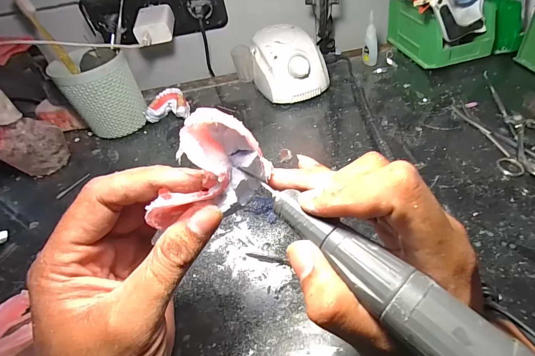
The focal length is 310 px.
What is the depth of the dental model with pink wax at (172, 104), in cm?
50.3
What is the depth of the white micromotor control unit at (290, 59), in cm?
51.2
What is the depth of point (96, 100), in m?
0.422
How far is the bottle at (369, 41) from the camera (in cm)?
54.2
